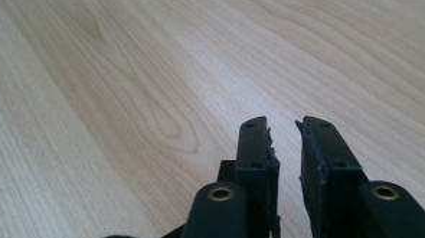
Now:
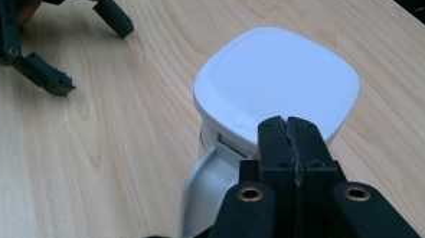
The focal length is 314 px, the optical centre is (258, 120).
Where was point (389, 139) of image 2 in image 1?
out of view
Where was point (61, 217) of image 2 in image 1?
out of view
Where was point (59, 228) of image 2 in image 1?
out of view
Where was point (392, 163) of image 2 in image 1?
out of view
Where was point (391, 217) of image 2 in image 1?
on the gripper
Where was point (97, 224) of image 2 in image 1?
out of view
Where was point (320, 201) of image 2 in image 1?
on the gripper
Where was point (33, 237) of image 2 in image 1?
out of view
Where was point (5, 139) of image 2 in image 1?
out of view
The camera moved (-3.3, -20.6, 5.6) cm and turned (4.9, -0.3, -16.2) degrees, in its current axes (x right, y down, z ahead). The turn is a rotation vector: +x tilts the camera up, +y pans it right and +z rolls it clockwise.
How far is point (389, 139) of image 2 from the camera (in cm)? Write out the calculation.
In image 1: out of view, so can't triangulate
Depth: about 30.9 cm
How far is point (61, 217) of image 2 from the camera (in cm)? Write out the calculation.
In image 1: out of view, so can't triangulate
Depth: about 20.9 cm
